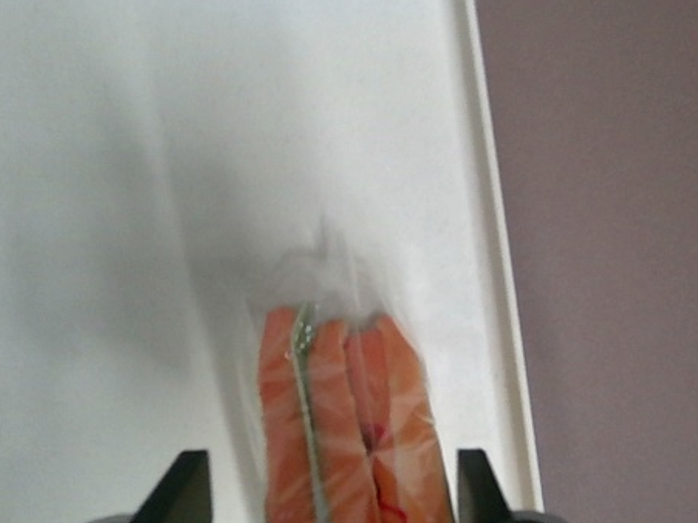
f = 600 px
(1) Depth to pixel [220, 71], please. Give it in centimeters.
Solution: 22.0 centimeters.
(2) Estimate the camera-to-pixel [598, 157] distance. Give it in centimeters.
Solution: 23.2 centimeters.
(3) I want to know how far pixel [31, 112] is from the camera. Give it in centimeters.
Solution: 21.5 centimeters.
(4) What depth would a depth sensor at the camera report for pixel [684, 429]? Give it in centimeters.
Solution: 23.6 centimeters.
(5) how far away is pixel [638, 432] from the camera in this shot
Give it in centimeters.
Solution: 23.5 centimeters.
